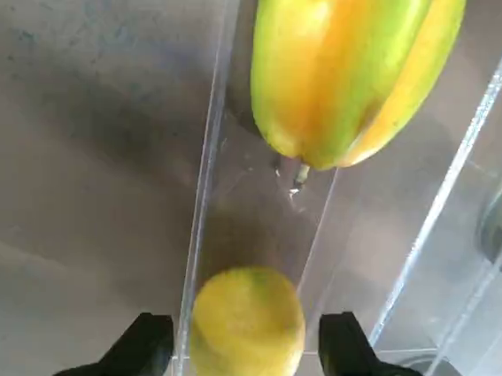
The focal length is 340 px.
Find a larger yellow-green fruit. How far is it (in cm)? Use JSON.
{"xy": [356, 75], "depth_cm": 10.2}
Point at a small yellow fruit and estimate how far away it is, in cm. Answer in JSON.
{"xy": [247, 334], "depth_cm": 14.7}
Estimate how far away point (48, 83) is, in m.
0.139
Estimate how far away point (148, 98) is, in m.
0.150
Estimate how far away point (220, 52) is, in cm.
14.8
